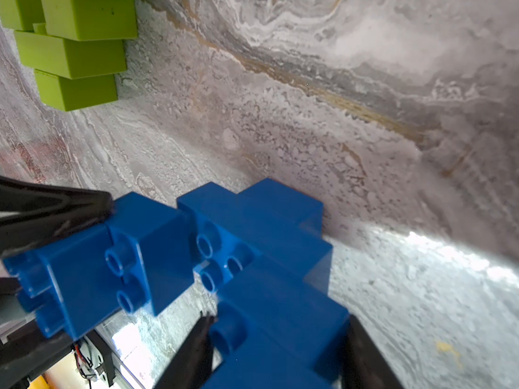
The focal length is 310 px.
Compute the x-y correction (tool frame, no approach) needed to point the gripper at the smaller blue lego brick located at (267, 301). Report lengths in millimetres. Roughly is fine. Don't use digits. Left by two millimetres; up by sixteen millimetres.
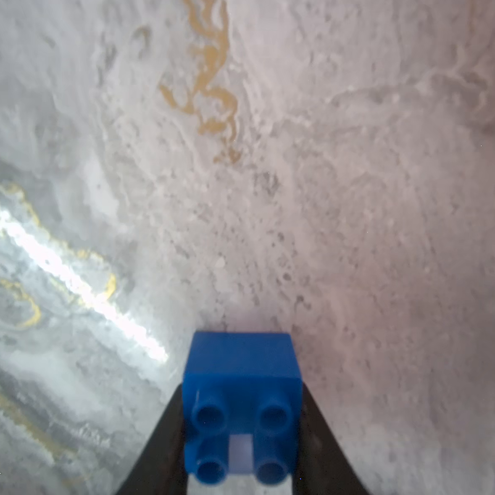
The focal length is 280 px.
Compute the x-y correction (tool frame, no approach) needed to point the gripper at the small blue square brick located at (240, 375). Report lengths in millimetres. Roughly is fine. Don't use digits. Right by one millimetre; up by twenty-five millimetres.
